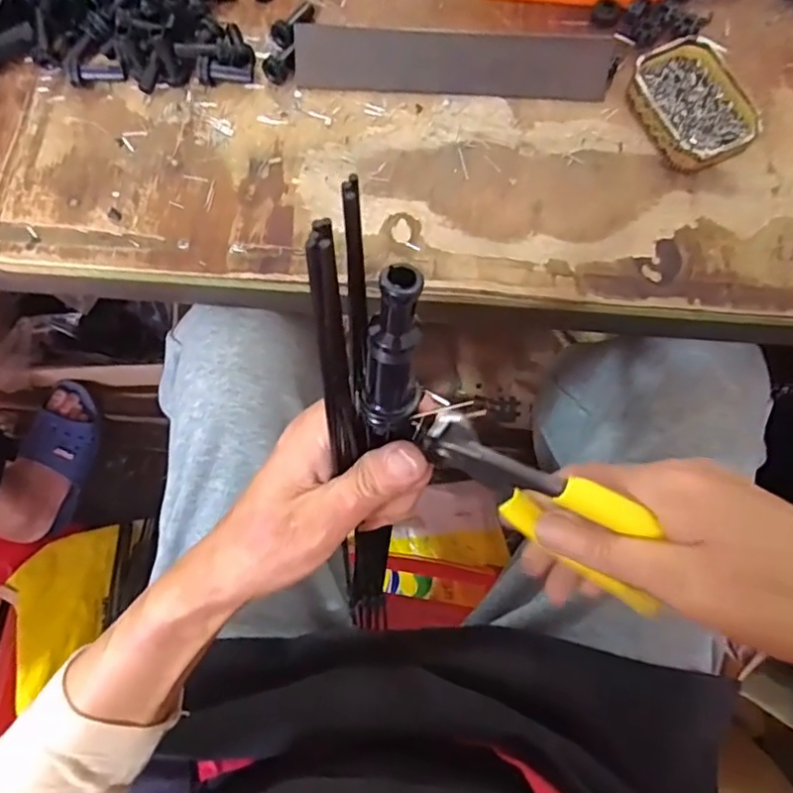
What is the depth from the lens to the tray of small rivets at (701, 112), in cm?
40.1
